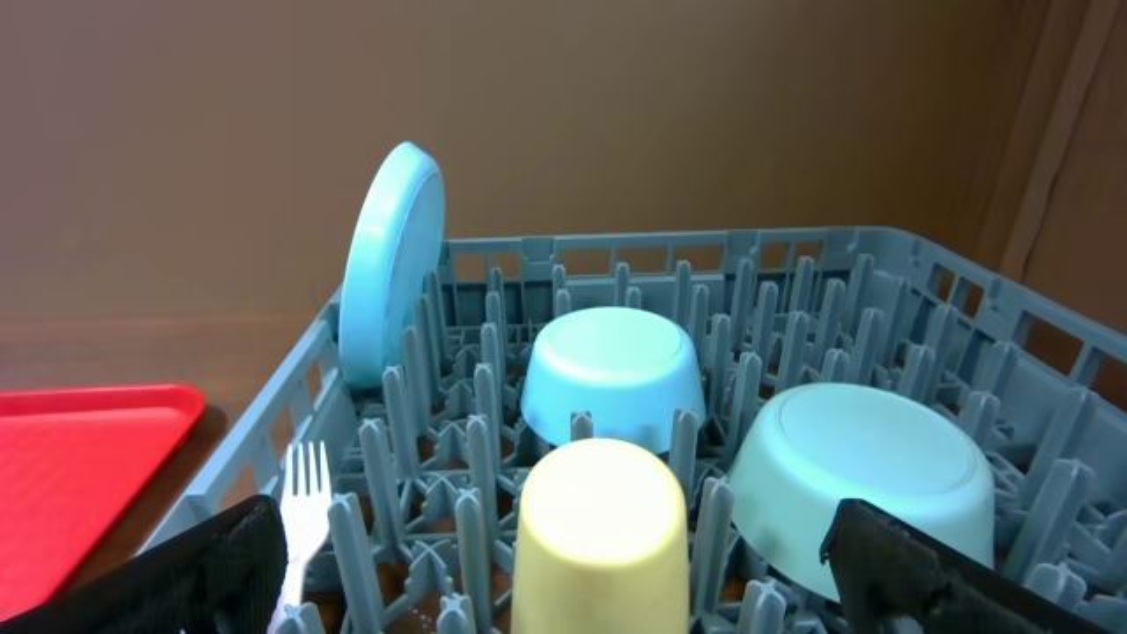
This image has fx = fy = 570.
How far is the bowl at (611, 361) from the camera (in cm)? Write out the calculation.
Physical size ≈ 10.3 cm
Edges: (527, 371), (701, 384)
Apparent size = √((701 − 527)² + (384 − 371)²) = 174 px
Depth = focal length × physical size / apparent size = 570 × 10.3 / 174 = 33.7 cm
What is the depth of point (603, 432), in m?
0.314
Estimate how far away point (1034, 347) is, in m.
0.402
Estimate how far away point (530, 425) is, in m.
0.349
